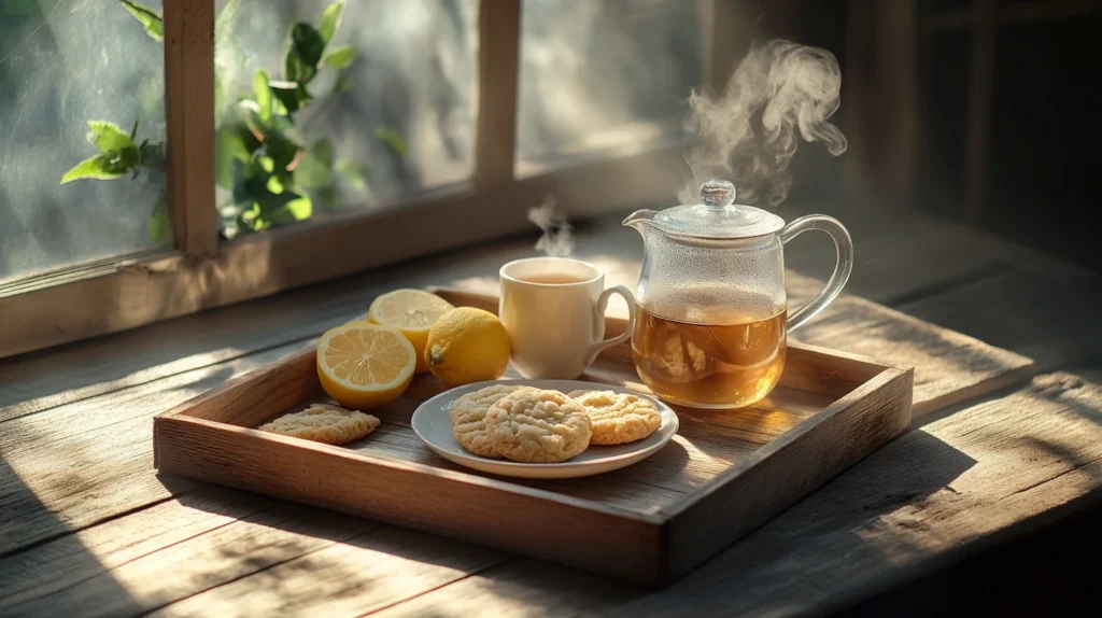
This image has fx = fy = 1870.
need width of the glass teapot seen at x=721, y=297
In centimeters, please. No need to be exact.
Roughly 13 centimeters.
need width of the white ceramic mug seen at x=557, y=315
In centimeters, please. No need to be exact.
Roughly 9 centimeters.
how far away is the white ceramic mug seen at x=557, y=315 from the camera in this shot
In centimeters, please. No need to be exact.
That's 125 centimeters.
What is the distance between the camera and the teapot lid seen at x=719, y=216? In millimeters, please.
I'd say 1196 millimeters.
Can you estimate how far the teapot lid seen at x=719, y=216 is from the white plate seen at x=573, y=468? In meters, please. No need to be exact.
Approximately 0.20 meters.
